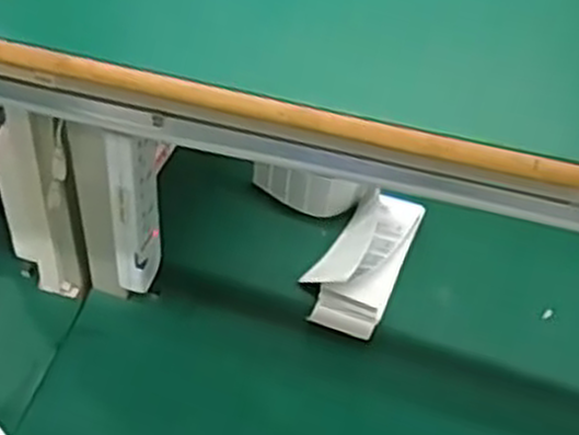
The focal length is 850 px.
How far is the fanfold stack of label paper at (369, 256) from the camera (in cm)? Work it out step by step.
Edges: (384, 194), (328, 329)
True size: about 16.7 cm
Size in the image = sqrt((384 - 328)^2 + (329 - 194)^2) = 146 px
Distance = focal length * true size / size in the image = 850 * 16.7 / 146 = 97.2 cm
